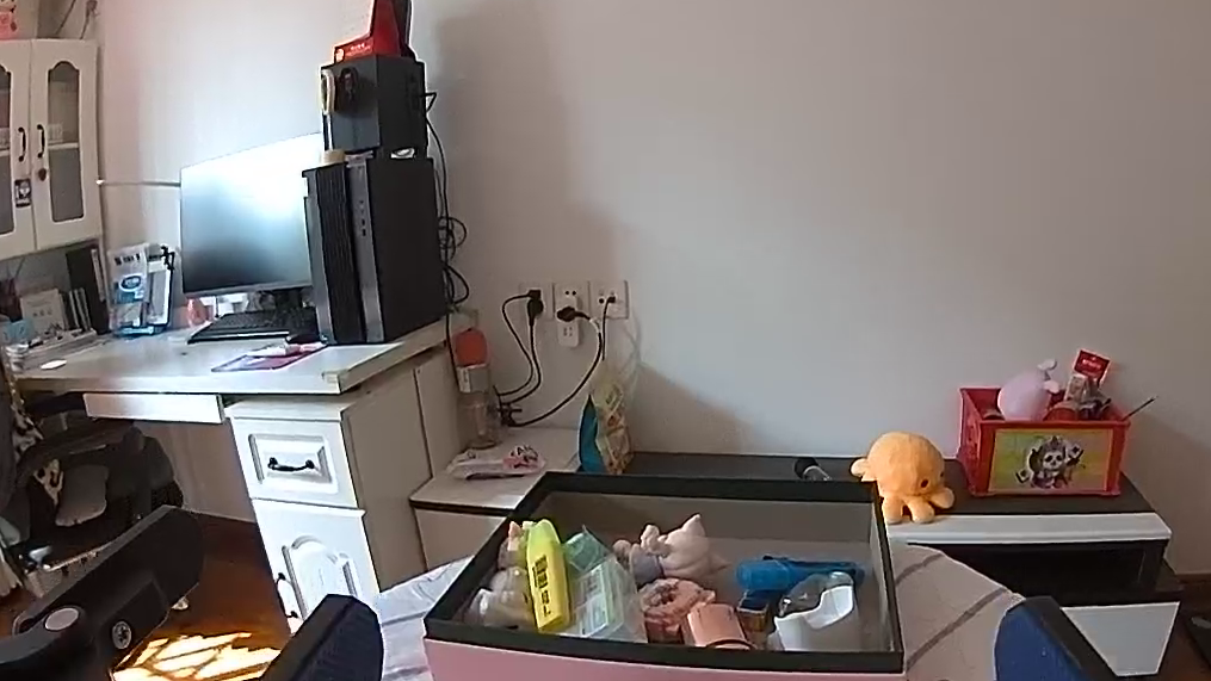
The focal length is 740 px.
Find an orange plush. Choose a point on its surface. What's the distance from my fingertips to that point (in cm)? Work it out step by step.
Where the fingertips would meet: pixel (689, 598), depth ≈ 12.9 cm
Orange plush: pixel (906, 464), depth ≈ 127.7 cm
Ahead = object depth - fingertip depth = 127.7 - 12.9 = 114.8 cm
Right of the fingertips ≈ 39.9 cm
Down from the fingertips ≈ 8.7 cm
Distance = √(ahead² + right² + down²) = √(114.8² + 39.9² + 8.7²) = 121.8 cm
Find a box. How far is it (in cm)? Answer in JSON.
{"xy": [507, 669], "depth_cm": 39.8}
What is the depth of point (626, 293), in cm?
158.5
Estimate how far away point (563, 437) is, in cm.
161.2
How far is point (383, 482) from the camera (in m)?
1.299
